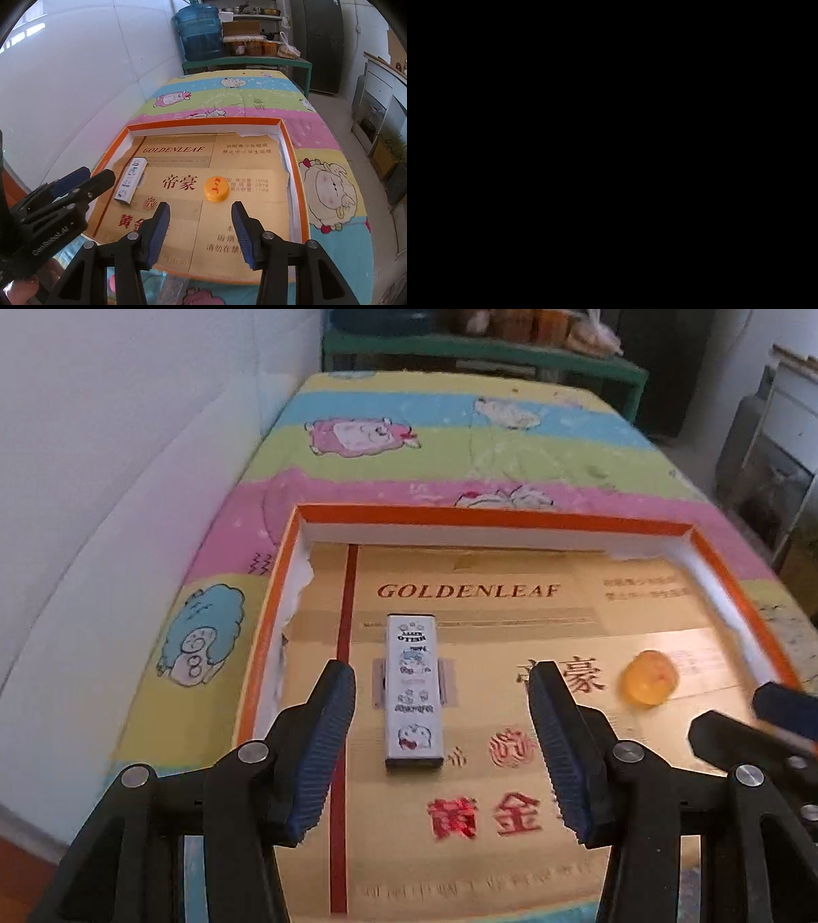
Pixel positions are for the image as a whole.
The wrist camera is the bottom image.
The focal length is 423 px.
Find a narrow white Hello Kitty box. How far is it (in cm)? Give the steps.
Position in the image: (414, 692)
Opposite edges: (382, 693), (441, 690)
Apparent span = √((441 - 382)² + (693 - 690)²) = 59 px
Actual span ≈ 2.7 cm
Distance from the camera = focal length · actual span / apparent span = 423 · 2.7 / 59 = 19.4 cm
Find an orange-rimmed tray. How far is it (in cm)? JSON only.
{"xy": [495, 519], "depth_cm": 27.9}
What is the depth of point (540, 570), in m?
0.281
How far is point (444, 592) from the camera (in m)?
0.256
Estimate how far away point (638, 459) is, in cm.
47.2
